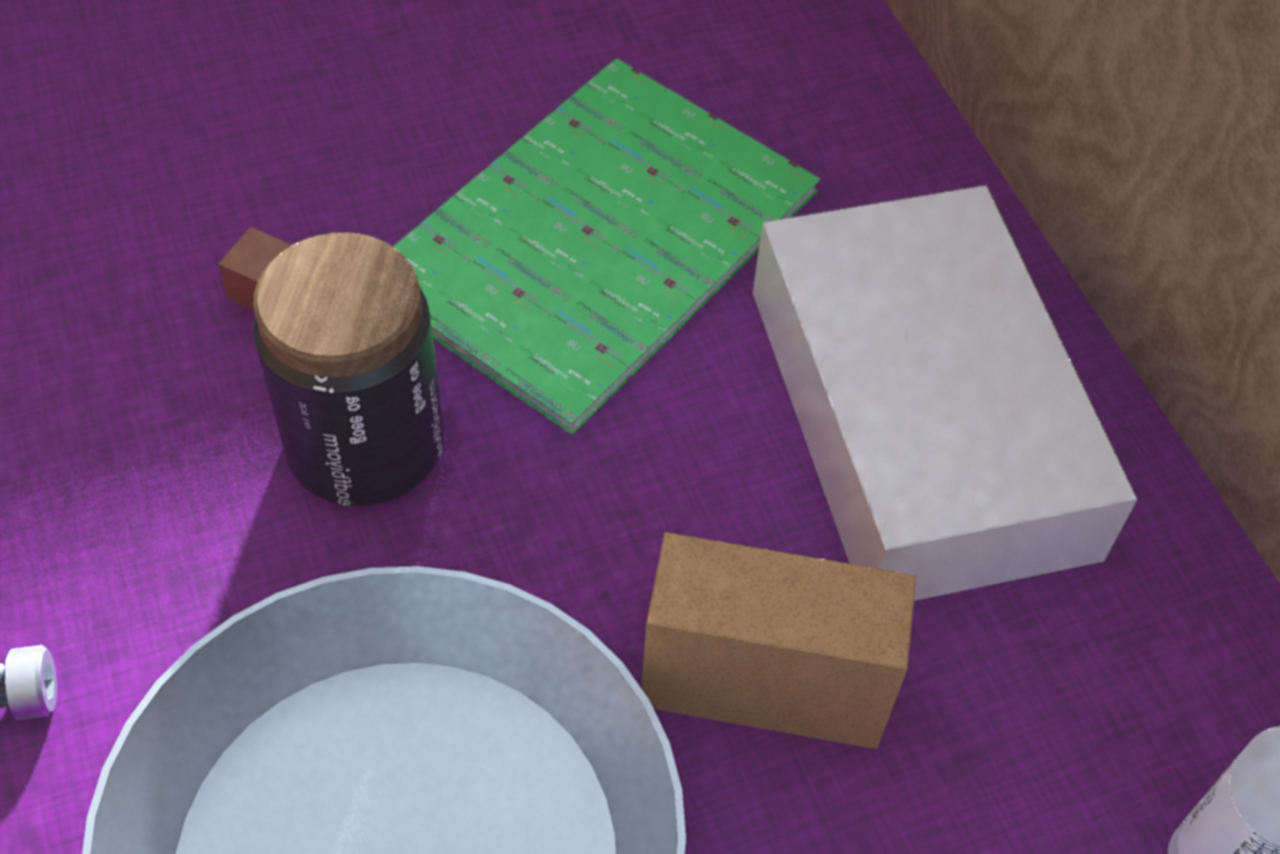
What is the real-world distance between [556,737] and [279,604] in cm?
13.5

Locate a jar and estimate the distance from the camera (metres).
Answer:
(350, 368), 0.705 metres

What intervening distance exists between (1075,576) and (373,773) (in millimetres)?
342

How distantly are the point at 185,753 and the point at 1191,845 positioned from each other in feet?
1.394

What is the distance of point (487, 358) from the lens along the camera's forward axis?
837 millimetres

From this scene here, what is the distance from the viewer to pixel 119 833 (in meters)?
0.669

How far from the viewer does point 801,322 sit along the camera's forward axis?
79.6cm

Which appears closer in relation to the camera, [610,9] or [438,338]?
[438,338]

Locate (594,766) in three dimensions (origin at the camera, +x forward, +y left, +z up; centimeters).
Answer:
(72.1, 2.0, -14.9)

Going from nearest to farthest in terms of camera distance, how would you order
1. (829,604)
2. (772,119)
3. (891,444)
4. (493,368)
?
(829,604), (891,444), (493,368), (772,119)

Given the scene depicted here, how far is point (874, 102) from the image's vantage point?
96.3 cm

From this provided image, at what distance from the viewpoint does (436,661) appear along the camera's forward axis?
74.6 centimetres

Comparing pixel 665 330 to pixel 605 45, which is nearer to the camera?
pixel 665 330

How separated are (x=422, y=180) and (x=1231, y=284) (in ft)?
1.411

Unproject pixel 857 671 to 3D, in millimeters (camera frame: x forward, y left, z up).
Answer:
(677, -89, -100)

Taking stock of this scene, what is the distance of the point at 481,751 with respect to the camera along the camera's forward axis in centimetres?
72.4

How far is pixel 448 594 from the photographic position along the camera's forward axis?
28.76 inches

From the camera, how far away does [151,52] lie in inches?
38.04
